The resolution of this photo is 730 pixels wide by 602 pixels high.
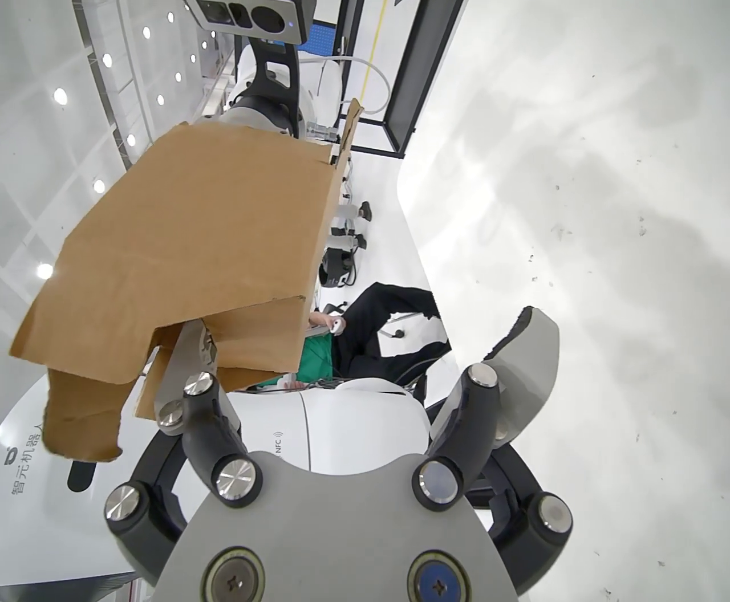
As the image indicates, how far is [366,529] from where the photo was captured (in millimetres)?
51

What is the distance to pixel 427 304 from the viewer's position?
1289 millimetres

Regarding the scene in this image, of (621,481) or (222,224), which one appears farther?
(621,481)

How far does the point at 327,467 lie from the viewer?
13.85 inches

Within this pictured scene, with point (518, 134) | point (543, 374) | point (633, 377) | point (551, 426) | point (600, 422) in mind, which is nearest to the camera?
point (543, 374)

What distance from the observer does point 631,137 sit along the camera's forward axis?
0.172 m

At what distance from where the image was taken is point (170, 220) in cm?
10.1

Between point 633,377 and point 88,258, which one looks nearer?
point 88,258

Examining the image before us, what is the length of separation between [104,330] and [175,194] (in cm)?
5.9

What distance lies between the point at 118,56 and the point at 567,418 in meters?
5.406

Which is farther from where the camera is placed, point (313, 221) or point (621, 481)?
point (621, 481)

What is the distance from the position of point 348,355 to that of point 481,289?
98.3 cm

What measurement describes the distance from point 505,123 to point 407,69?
3.698 feet

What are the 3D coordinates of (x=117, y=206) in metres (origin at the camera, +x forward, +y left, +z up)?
(0.099, 0.087, 0.031)

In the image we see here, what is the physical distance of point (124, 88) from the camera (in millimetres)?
3478

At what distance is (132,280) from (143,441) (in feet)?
1.141

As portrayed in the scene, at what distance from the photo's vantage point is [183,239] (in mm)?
98

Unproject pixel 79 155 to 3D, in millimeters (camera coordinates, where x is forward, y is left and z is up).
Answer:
(3093, 3269, 1615)

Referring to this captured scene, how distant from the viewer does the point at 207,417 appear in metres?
0.074

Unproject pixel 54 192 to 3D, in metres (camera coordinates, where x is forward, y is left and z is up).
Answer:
(2.882, 3.349, 1.103)

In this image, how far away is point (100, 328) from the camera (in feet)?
0.250

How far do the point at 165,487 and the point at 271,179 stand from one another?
4.57 inches

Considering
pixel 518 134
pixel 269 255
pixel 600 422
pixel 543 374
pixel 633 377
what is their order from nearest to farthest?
pixel 543 374, pixel 269 255, pixel 633 377, pixel 600 422, pixel 518 134
